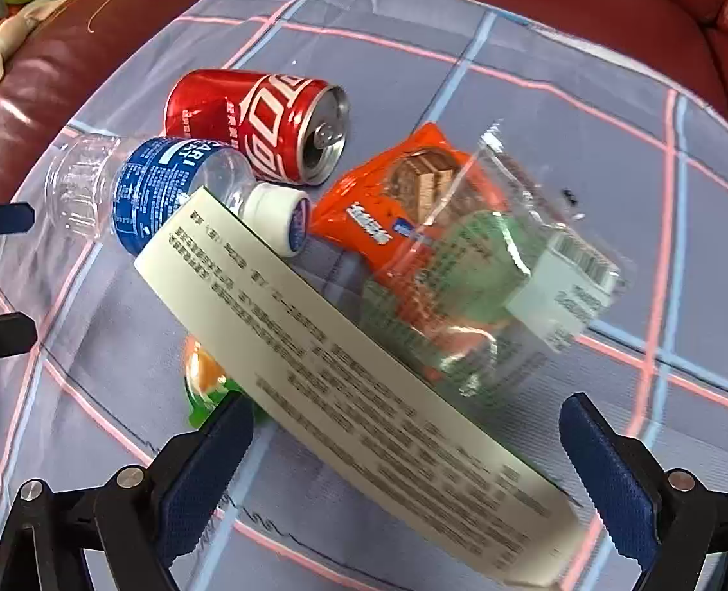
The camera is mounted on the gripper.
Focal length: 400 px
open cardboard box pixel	not visible
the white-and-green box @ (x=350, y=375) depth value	9.6 cm
